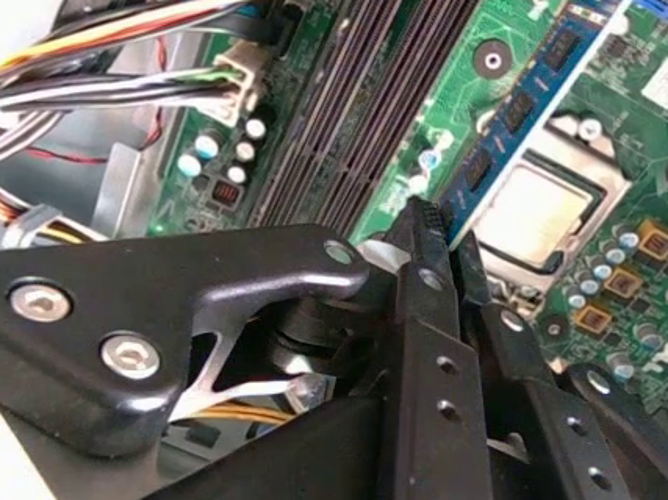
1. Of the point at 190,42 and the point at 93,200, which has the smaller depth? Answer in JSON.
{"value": "point at 190,42"}
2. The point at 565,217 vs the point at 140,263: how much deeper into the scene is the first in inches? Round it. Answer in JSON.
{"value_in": 5}
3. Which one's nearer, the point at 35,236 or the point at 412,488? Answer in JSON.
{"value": "point at 412,488"}
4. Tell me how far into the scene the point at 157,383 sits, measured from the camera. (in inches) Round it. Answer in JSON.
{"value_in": 3}
